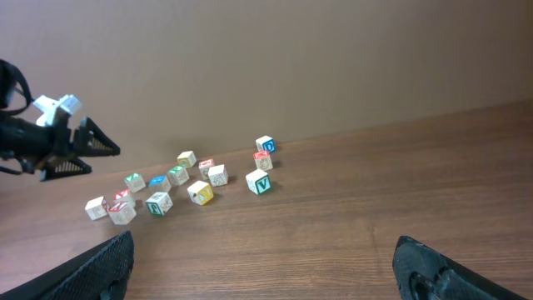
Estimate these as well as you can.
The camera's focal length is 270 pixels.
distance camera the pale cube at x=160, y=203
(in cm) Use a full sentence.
The pale cube at x=160, y=203 is at a depth of 46.8 centimeters.

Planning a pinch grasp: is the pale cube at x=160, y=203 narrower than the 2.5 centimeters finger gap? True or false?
false

